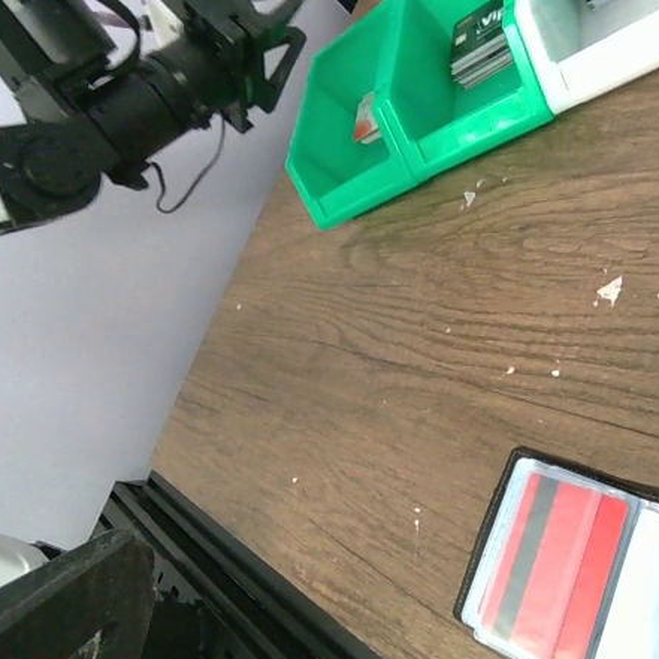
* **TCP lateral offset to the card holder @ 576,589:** Right by 0.08 metres.
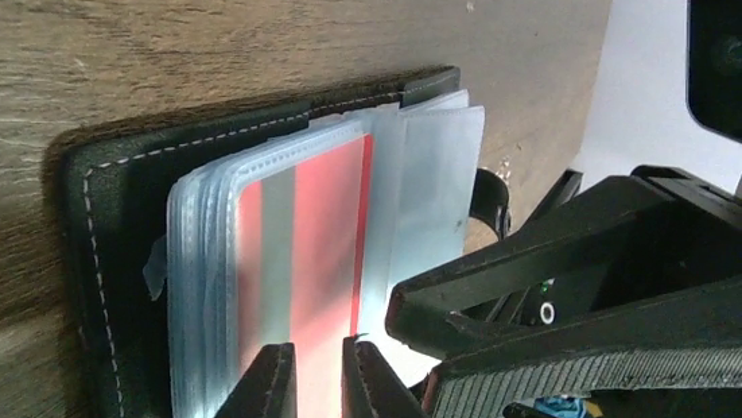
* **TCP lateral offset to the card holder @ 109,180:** Left by 0.03 metres.
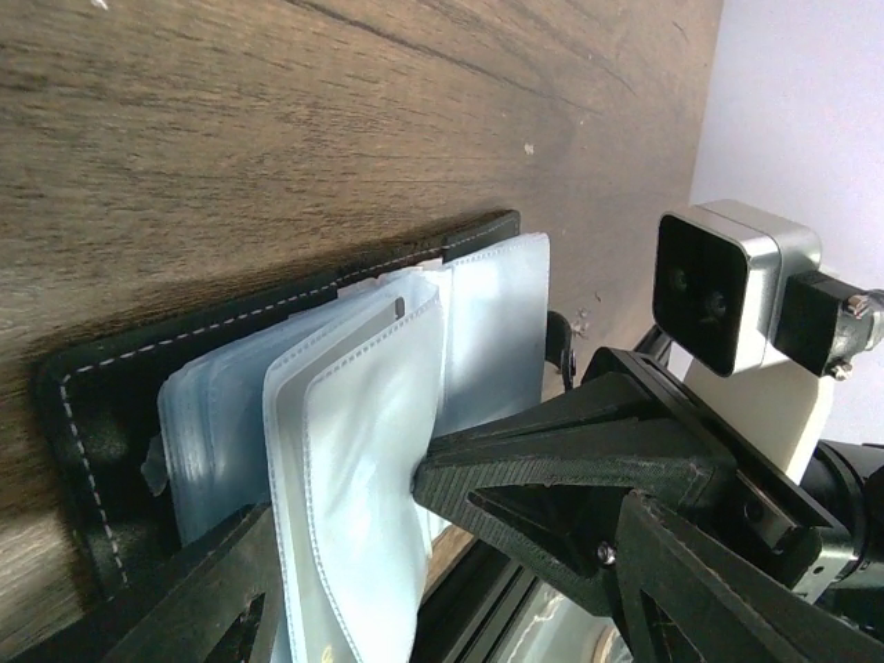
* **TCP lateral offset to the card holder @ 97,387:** Left by 0.05 metres.
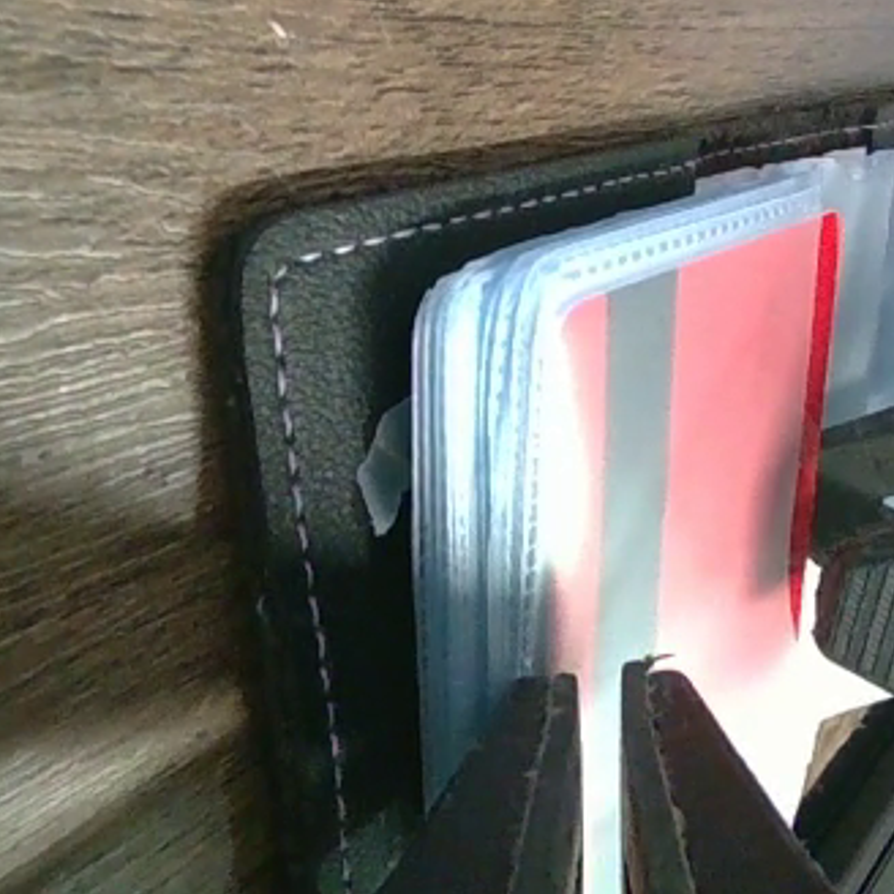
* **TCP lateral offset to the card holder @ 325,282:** Left by 0.02 metres.
